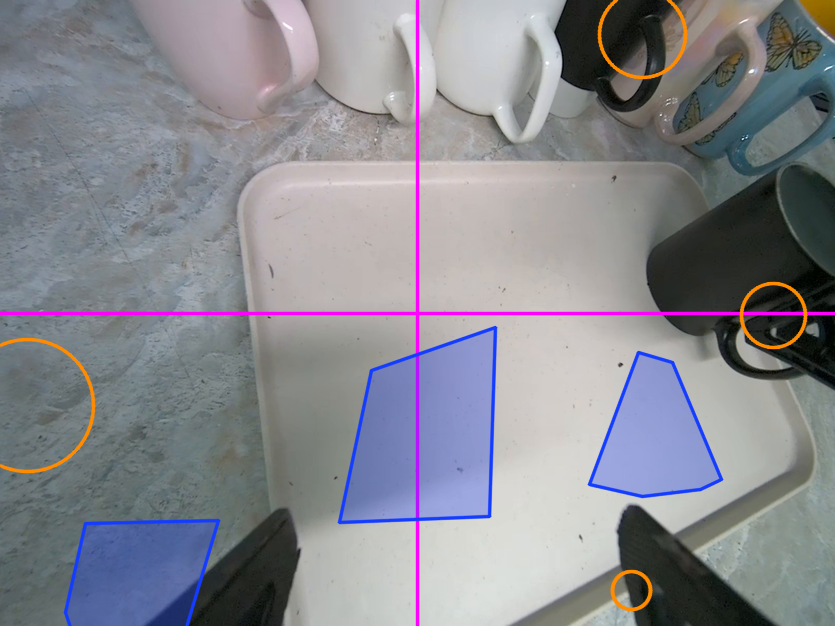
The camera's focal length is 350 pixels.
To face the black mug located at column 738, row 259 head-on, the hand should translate 18.3 centimetres to the right and 2.1 centimetres up.
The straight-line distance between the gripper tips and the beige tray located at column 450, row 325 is 13.7 centimetres.
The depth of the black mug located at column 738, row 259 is 22.3 centimetres.
